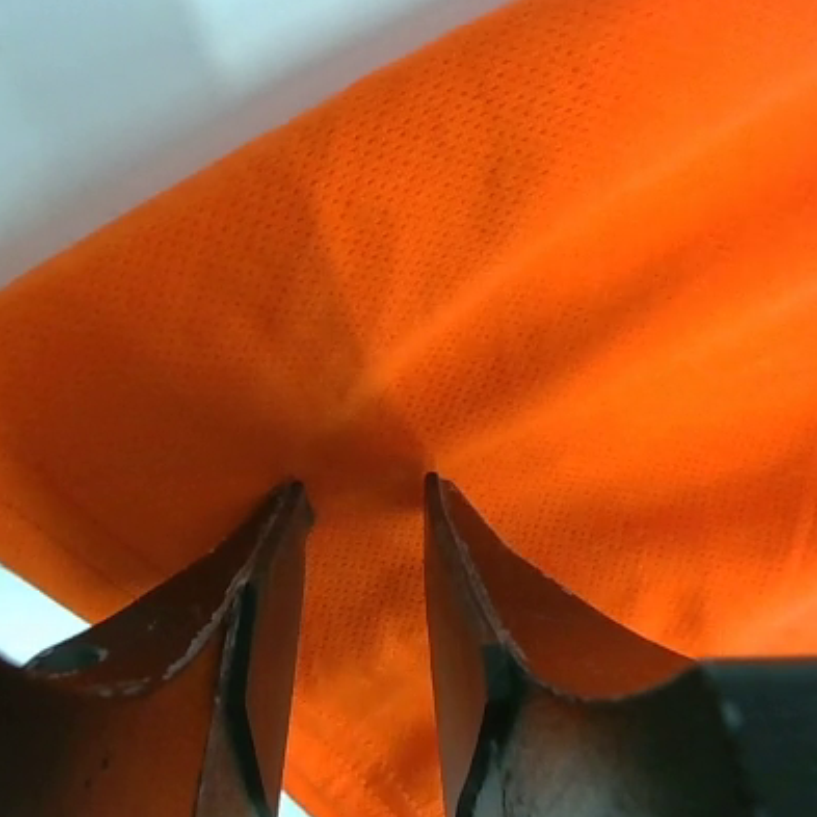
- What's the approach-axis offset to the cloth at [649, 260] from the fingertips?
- Approximately 19 mm.
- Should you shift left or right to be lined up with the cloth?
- Going by the photo, right.
